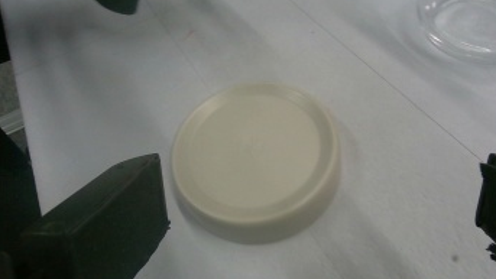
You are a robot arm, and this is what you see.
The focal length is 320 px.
does moving the lid to the jar mean bringing it closer to the camera or farther from the camera?
farther
The jar is fixed in place; which horizontal direction should the lid be shifted to reach it?
right
can you tell me if the jar is down or up from the lid in the picture?
up
